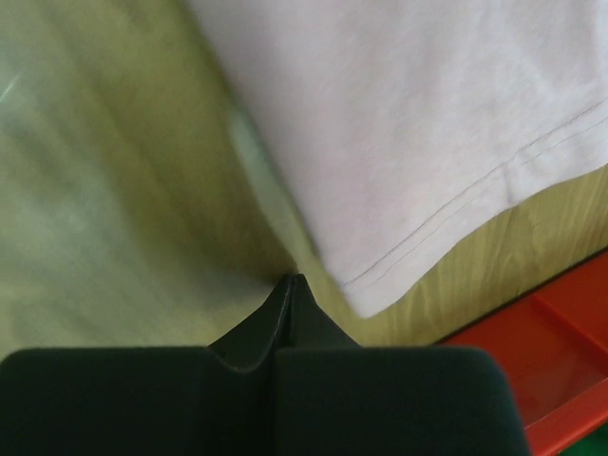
Estimate the distance from the camera to the surface at x=187, y=28. Measure in inches.
=> 3.5
Estimate the distance from the camera to the surface at x=332, y=129. Measure in inches.
=> 4.5
Where along the depth axis is the surface at x=570, y=337, counting from the camera, in inches?
=> 8.2
